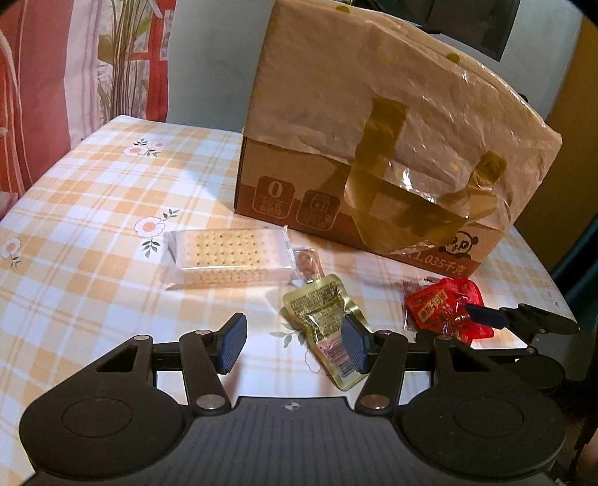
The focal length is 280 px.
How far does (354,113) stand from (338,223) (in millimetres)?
111

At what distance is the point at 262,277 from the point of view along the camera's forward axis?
229 millimetres

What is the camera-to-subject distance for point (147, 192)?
0.278 m

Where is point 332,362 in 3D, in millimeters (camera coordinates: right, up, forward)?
(29, -79, 192)

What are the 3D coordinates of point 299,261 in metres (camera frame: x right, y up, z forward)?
(0.006, -0.007, 0.244)

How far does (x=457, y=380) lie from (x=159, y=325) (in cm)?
18.7

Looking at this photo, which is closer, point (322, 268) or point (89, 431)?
point (89, 431)

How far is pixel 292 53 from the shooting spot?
0.172 meters

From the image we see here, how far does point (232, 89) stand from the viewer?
1.091 m

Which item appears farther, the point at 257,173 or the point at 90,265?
the point at 257,173

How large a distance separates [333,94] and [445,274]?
0.775ft

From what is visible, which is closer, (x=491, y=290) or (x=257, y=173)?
(x=257, y=173)

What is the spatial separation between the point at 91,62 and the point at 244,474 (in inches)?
22.44

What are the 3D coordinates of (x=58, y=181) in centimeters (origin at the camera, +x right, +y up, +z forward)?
(-30.1, 9.3, 25.7)

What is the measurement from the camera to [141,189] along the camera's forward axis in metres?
0.280

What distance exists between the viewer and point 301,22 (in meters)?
0.153

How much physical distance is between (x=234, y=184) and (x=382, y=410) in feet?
1.007

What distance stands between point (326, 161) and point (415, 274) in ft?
0.518

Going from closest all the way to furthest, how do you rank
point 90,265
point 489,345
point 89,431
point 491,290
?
point 89,431
point 90,265
point 489,345
point 491,290

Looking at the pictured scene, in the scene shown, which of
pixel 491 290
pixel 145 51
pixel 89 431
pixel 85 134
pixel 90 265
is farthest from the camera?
pixel 145 51

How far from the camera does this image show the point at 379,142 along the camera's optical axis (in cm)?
20.9

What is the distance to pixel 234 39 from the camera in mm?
899

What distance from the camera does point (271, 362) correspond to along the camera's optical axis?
0.608 feet
